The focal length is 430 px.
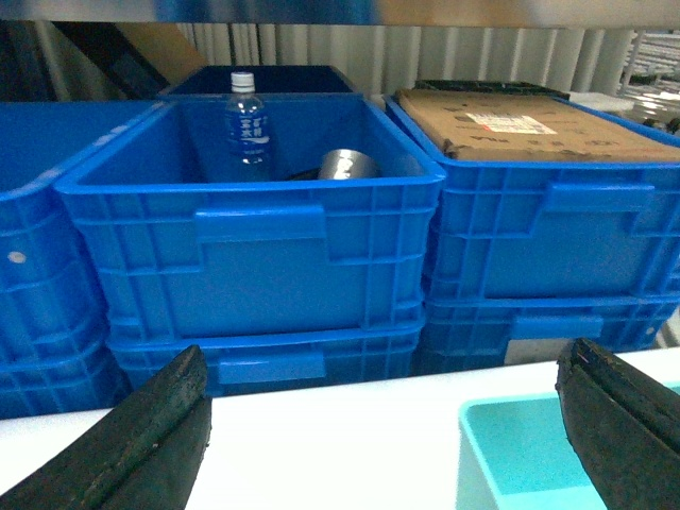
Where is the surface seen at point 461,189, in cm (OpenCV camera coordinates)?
(10.6, -7.2, 40.1)

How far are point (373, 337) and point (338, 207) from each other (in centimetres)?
14.4

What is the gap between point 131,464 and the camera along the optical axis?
0.069m

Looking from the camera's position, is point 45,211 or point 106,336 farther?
point 106,336

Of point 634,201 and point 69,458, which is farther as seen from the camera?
point 634,201

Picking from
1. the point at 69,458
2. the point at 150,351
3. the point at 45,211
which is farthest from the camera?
the point at 150,351

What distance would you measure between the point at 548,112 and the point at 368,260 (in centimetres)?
46.5

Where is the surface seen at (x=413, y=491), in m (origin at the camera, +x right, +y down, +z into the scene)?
(0.051, 0.175, 0.331)

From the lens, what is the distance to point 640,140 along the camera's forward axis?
20.20 inches

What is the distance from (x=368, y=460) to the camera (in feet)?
1.163

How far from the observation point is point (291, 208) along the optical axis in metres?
0.336

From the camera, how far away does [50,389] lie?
383 mm

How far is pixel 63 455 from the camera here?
2.78 inches

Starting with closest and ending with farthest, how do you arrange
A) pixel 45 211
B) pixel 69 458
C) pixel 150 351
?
pixel 69 458 < pixel 45 211 < pixel 150 351

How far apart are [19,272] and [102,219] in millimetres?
75

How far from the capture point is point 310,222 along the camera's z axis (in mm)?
340

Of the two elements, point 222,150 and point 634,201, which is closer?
point 634,201

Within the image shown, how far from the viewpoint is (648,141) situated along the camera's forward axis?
0.507m

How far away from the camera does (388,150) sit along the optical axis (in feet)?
1.706

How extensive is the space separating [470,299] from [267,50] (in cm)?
152.6

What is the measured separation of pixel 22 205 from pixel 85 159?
0.091 meters

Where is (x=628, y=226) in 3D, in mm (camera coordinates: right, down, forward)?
(285, -40, 433)
